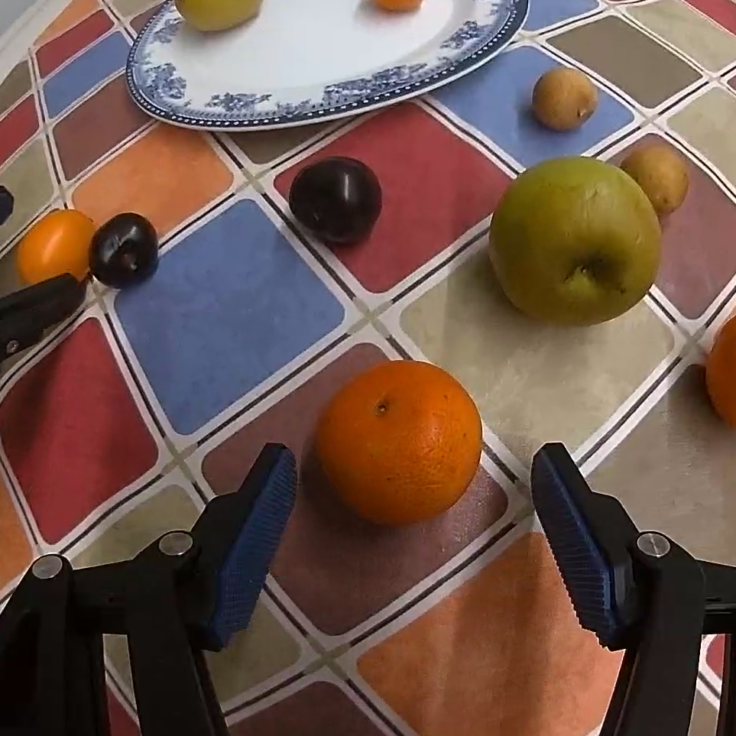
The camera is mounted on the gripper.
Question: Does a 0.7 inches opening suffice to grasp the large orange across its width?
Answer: No.

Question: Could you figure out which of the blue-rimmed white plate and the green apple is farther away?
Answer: The blue-rimmed white plate.

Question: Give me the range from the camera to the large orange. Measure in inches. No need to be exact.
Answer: 4 inches.

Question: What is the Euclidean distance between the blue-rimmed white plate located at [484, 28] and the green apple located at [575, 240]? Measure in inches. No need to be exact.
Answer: 5 inches.

